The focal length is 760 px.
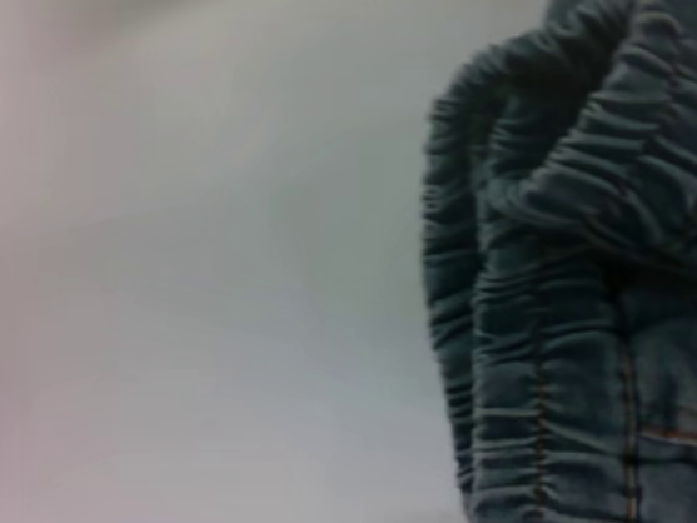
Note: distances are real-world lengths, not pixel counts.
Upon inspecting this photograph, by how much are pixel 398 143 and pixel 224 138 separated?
0.208ft

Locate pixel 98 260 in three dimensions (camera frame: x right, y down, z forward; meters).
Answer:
(-0.089, 0.000, 0.273)

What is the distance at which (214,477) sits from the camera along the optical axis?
10.00 inches

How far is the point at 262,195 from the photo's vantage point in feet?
0.885

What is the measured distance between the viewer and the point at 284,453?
0.827 ft

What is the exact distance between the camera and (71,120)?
0.285 metres

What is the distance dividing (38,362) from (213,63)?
4.87 inches

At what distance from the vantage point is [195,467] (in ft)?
0.838

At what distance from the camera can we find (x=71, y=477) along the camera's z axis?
0.855ft

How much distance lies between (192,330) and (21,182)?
0.284 ft

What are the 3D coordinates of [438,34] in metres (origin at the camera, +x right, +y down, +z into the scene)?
(0.033, -0.082, 0.273)

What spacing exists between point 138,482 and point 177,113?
13.1cm

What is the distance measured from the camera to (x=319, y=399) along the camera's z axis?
25.3 centimetres

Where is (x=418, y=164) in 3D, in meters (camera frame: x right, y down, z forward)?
(0.025, -0.034, 0.265)

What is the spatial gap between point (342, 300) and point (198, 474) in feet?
0.245

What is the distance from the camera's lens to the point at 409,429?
247 millimetres

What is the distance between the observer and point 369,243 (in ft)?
0.857

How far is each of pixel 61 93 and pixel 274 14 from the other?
0.278 ft
